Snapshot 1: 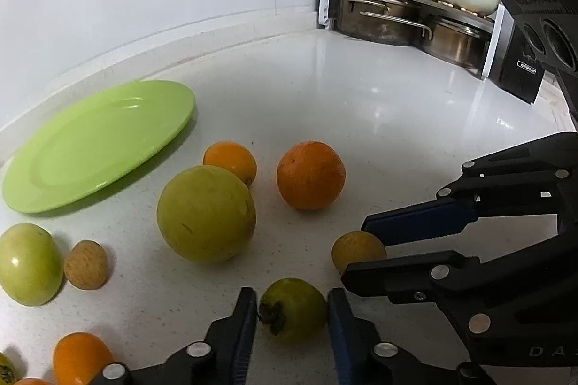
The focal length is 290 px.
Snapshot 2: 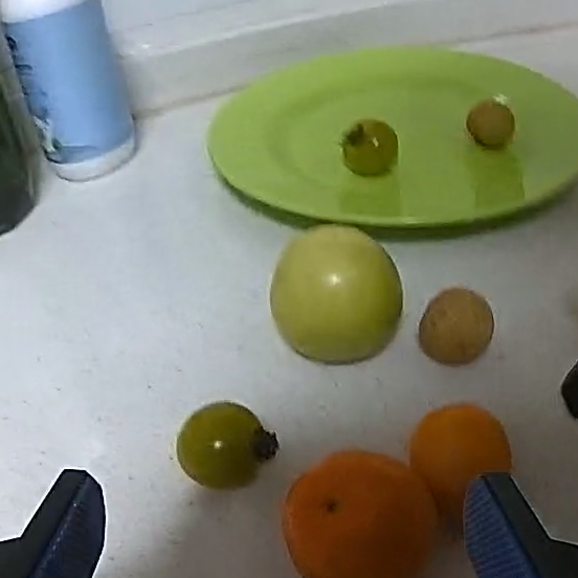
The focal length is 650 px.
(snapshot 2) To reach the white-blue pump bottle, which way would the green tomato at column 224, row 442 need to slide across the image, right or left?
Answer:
Left
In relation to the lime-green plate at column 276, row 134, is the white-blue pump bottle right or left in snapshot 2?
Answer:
Left
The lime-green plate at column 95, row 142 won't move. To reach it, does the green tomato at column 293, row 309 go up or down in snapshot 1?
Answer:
Up
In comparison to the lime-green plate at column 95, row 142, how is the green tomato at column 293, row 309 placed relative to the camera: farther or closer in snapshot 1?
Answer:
Closer
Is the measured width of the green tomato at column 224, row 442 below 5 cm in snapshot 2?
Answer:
Yep
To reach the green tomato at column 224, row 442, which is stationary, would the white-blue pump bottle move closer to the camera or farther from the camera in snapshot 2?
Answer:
Closer
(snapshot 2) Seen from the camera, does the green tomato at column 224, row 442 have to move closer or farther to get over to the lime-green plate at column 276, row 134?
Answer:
Farther
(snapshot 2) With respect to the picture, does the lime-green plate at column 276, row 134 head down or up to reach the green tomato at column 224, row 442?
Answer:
Down
